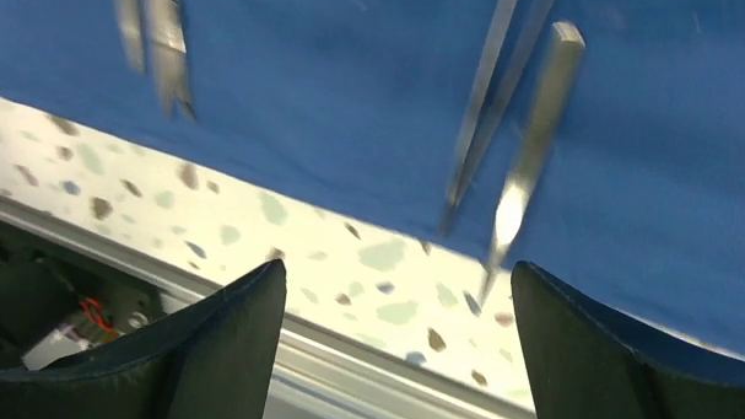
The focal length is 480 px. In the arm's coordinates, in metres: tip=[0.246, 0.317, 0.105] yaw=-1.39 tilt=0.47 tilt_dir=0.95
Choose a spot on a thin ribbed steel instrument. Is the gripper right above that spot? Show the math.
Thin ribbed steel instrument: pixel (566, 52)
Spot straight below the gripper: (460, 165)
Error right in the picture ≈ 0.037 m
Error up in the picture ≈ 0.052 m
Picture right, in the arm's axes = (cos(yaw), sin(yaw)) = (cos(-1.39), sin(-1.39)) = (0.180, -0.984)
Picture up, in the arm's axes = (-sin(yaw), cos(yaw)) = (0.984, 0.180)
Move = error right × picture right + error up × picture up = 0.037 × (0.180, -0.984) + 0.052 × (0.984, 0.180) = (0.058, -0.027) m
New position = tip + move = (0.246, 0.317) + (0.058, -0.027) = (0.304, 0.290) m
Length of the move = √(0.058² + (-0.027)²) = 0.064 m
Lined up (within 0.02 m)? 0.064 ≥ 0.02, so no
